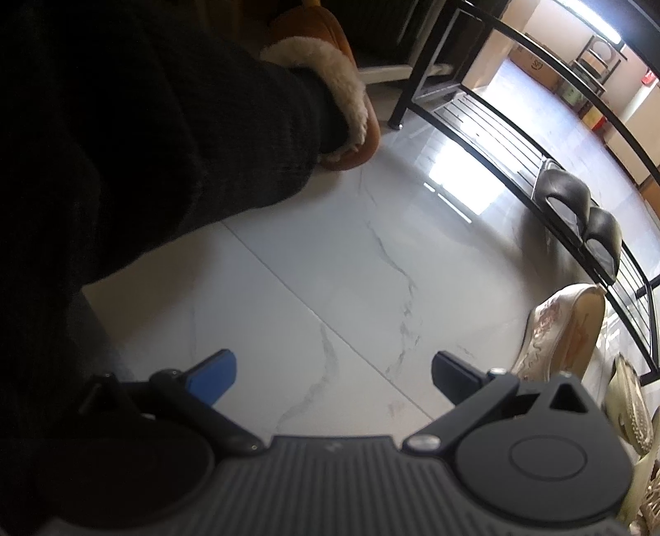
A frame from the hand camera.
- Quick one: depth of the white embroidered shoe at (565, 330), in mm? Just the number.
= 271
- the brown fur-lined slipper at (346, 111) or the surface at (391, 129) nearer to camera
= brown fur-lined slipper at (346, 111)
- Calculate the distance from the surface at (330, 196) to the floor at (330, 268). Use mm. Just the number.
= 100
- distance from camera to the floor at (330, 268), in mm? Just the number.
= 310
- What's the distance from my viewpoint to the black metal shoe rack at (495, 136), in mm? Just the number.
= 606
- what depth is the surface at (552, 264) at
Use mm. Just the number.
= 430
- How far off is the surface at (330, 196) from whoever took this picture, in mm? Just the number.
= 356
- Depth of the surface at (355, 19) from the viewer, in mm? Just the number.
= 514
